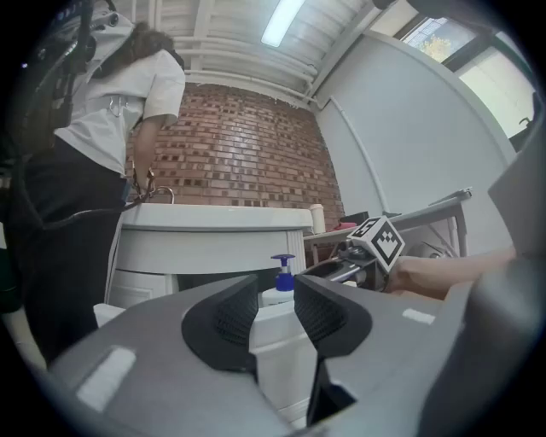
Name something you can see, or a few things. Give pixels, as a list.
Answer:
- bottle [281, 281]

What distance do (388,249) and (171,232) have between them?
416 mm

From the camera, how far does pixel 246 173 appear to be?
2.820 feet

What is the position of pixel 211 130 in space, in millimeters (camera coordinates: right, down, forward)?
(-487, -683, 829)

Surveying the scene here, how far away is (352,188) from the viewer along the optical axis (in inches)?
43.37

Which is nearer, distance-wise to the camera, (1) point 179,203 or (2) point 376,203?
(1) point 179,203

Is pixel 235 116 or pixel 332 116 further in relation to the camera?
pixel 332 116

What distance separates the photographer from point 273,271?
35.0 centimetres

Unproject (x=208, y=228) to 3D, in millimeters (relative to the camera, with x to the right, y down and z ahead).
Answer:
(-137, 22, 253)

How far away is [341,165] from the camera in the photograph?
3.928ft

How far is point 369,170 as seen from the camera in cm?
94.6

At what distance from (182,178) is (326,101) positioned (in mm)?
1891

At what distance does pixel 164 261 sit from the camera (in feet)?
0.727

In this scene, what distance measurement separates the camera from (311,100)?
54.21 inches

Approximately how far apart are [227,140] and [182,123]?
40.4 centimetres

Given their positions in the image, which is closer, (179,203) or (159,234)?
(159,234)

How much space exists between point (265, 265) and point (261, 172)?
2.473 feet

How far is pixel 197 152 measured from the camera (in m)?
0.753
